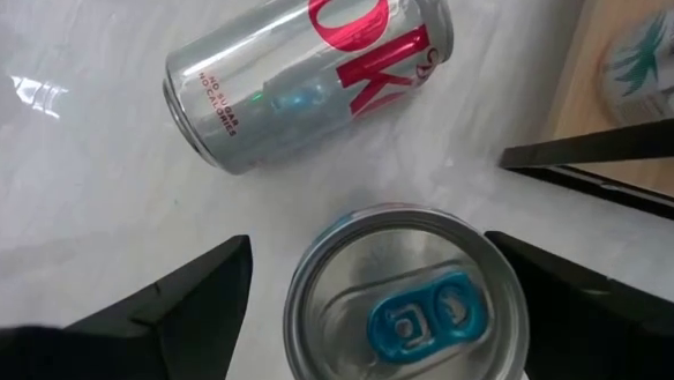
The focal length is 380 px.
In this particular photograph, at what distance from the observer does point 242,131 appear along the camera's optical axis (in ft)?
0.484

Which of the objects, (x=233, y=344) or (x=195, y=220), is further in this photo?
(x=195, y=220)

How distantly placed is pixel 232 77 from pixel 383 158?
0.097 m

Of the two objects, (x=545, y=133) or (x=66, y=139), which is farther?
(x=66, y=139)

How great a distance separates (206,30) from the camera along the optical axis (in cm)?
21.3

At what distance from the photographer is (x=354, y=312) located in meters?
0.079

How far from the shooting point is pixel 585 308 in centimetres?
7.1

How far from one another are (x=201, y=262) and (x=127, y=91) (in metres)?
0.176

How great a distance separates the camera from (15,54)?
0.705ft

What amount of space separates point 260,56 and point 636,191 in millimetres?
171

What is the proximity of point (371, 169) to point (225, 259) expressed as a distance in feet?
0.450

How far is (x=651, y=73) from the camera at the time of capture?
0.450 feet

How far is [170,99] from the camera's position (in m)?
0.154

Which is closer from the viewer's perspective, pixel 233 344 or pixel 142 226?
pixel 233 344

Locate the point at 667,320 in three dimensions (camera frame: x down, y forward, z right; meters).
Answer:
(0.023, 0.066, 0.058)

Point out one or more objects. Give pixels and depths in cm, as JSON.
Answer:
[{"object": "slim blue-and-silver can", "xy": [409, 304], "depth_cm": 7.8}]

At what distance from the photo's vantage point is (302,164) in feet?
0.694

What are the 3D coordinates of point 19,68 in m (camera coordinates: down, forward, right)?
(-0.071, 0.215, -0.188)
